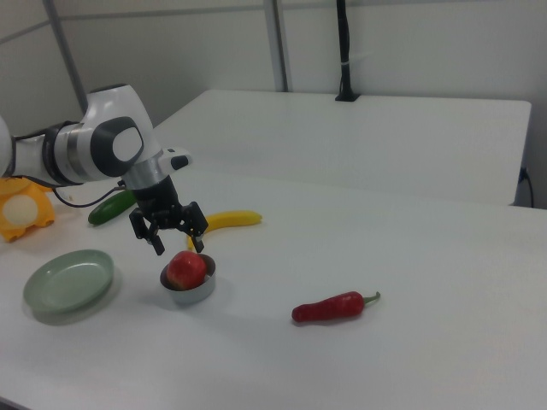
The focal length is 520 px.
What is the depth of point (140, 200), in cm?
94.4
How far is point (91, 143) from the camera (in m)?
0.788
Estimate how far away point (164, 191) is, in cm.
94.4
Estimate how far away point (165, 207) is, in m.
0.951
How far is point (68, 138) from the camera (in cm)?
80.7
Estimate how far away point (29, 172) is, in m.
0.812
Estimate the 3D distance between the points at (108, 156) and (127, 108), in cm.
10.5
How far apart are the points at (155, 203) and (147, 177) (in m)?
0.056
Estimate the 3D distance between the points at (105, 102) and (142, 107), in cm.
7.3
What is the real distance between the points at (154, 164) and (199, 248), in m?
0.195
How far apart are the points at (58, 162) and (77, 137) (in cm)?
5.4
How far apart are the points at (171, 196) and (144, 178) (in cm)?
6.8
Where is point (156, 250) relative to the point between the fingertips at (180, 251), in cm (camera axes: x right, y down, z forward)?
-4.9, -0.1, 0.3
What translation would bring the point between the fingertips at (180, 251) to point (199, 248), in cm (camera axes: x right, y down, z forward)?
4.2, -0.8, -2.8
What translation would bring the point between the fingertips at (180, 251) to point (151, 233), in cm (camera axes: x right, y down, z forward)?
-5.2, -3.7, -2.7
